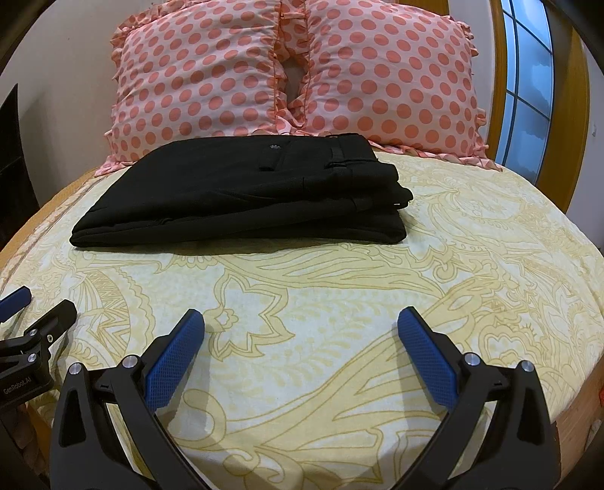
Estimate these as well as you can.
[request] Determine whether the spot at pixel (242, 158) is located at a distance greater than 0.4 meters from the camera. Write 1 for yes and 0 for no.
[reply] 0
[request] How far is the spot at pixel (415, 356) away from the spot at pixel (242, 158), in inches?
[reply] around 9.8 inches
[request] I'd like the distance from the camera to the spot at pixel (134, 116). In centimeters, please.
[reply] around 35.2 centimeters
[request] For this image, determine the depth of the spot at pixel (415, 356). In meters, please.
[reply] around 0.087 meters
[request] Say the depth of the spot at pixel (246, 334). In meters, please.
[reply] around 0.113 meters
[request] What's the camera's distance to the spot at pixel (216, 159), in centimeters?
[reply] around 25.2 centimeters
